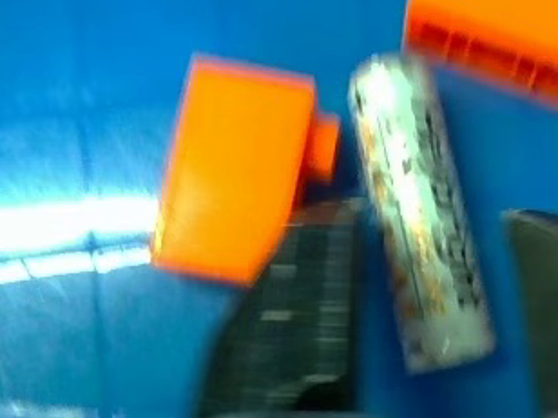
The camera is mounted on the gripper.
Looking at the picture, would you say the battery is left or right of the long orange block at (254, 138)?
right
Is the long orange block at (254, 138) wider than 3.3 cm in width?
no
